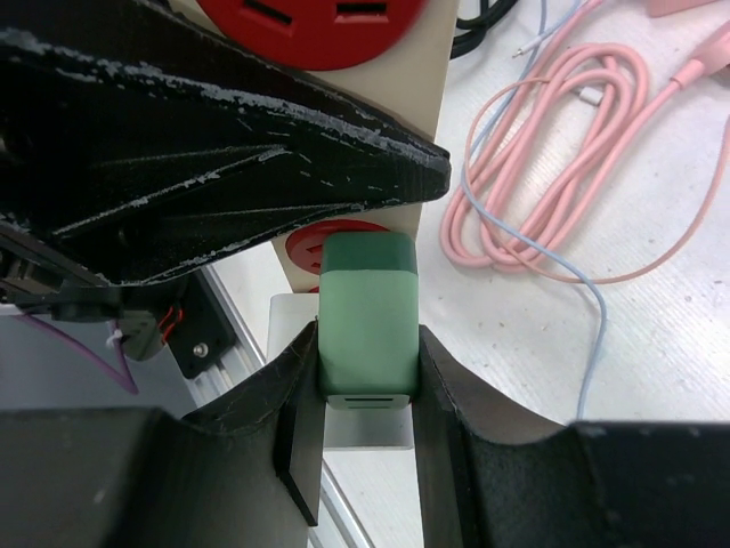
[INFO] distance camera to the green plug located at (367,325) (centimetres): 11.8
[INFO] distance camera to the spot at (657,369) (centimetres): 28.5
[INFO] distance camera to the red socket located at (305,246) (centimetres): 13.4
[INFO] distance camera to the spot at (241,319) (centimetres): 42.6
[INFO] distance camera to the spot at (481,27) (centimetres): 33.4
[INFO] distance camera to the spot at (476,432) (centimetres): 6.9
